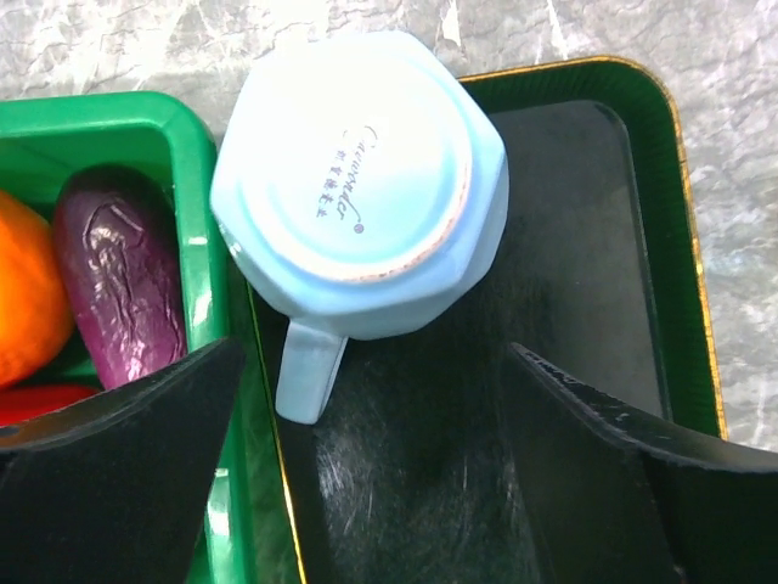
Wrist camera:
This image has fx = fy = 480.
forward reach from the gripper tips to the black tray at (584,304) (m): 0.05
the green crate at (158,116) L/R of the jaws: left
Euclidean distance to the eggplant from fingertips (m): 0.09
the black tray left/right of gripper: right
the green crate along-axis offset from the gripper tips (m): 0.06
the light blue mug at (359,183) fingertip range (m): 0.06
